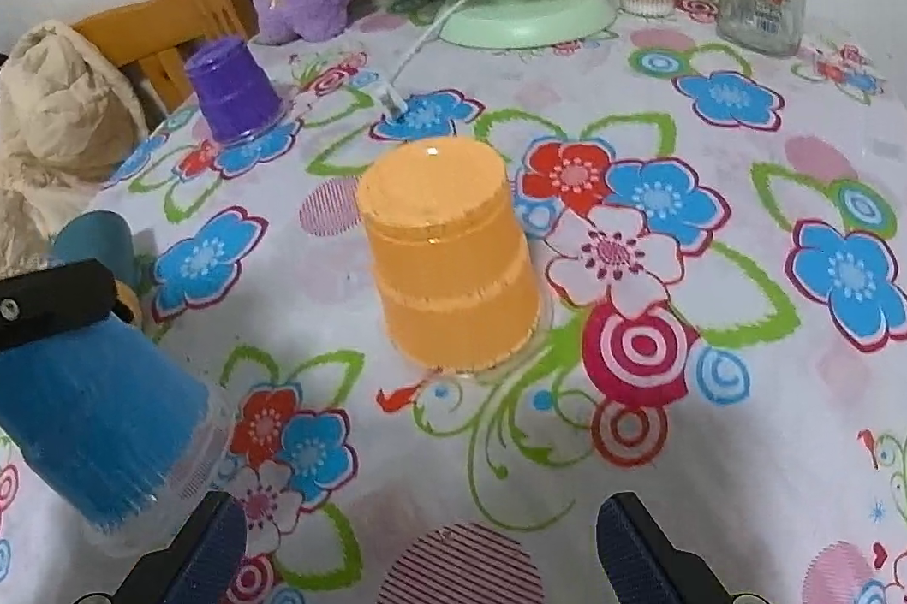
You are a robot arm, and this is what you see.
* **the orange cup near x=454, y=262 real width (cm):** 5.7
* **the orange cup near x=454, y=262 span (cm):** 9.2
* **the orange cup near x=454, y=262 or the blue cup near x=98, y=423 farther away:** orange cup
